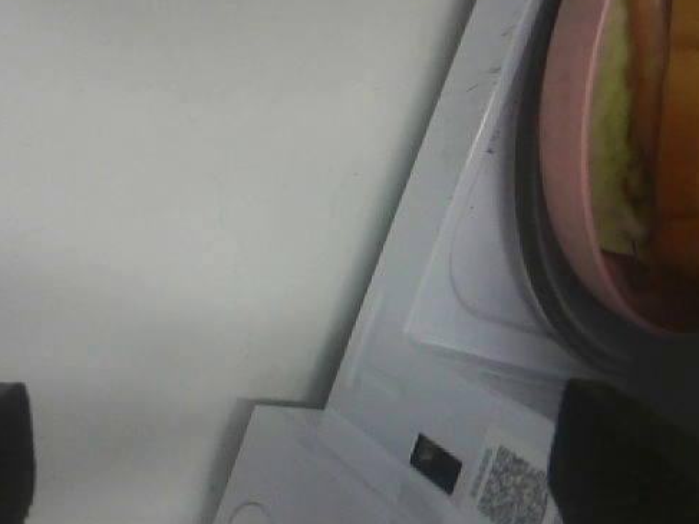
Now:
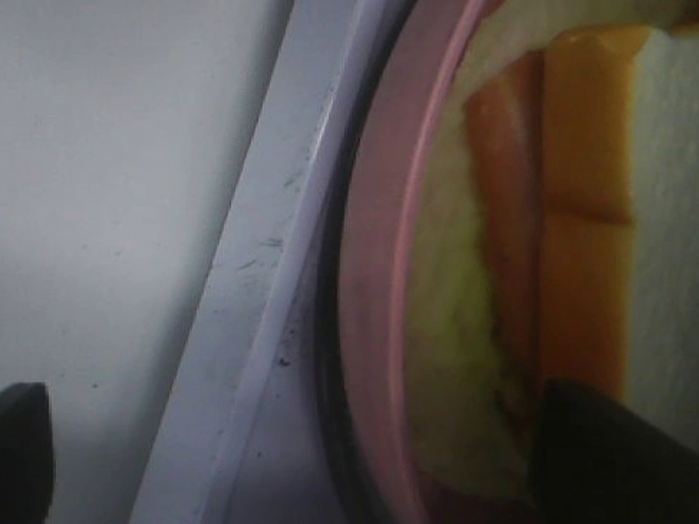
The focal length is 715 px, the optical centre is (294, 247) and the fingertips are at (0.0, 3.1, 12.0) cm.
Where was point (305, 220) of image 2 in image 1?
[514, 58]
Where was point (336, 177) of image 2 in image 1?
[534, 33]
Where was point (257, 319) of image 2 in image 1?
[482, 117]
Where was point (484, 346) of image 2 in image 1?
[621, 144]
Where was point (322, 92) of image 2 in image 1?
out of view
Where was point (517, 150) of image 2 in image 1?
[655, 10]
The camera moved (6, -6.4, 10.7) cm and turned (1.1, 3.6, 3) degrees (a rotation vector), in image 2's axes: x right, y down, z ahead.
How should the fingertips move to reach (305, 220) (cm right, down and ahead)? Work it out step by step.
Match in image 1: (514, 58)
Lens distortion: small
Corrected for the turn = (514, 58) rotated by (-1.1, -3.6, -3) degrees = (455, 66)
Disparity in y = 66 - 220 = -154 px
Pixels from centre = 66 - 247 = -181 px
Depth = (focal length * move down - pixels from centre * move ahead) / disparity = (715 * (-6.4) - (-181) * 10.7) / (-154) = (-4576 - (-1936.7)) / (-154) = -2639.3 / (-154) = 17.1 cm
Right of the camera = (x - centre x) * depth / focal length = (305 - 294) * 17.1 / 715 = 0.3 cm
Down from the camera = (y - centre y) * depth / focal length = (220 - 247) * 17.1 / 715 = -0.6 cm
Offset = (right, down, depth) - fingertips = (0.3, -0.6, 17.1) - (0.0, 3.1, 12.0) = (0.3, -3.7, 5.1) cm
Would the fingertips close on that exact spot? no
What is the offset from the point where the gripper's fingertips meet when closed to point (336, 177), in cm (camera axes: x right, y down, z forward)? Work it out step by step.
Match in image 1: (534, 33)
Lens distortion: small
Corrected for the turn = (534, 33) rotated by (-1.1, -3.6, -3) degrees = (473, 41)
Disparity in x = 473 - 336 = 137 px
Pixels from centre = 473 - 294 = 179 px
Depth = (focal length * move right - pixels from centre * move ahead) / disparity = (715 * 6 - 179 * 10.7) / 137 = (4290 - 1915.3) / 137 = 2374.7 / 137 = 17.3 cm
Right of the camera = (x - centre x) * depth / focal length = (336 - 294) * 17.3 / 715 = 1.0 cm
Down from the camera = (y - centre y) * depth / focal length = (177 - 247) * 17.3 / 715 = -1.7 cm
Offset = (right, down, depth) - fingertips = (1.0, -1.7, 17.3) - (0.0, 3.1, 12.0) = (1.0, -4.8, 5.3) cm
Would the fingertips close on that exact spot? no
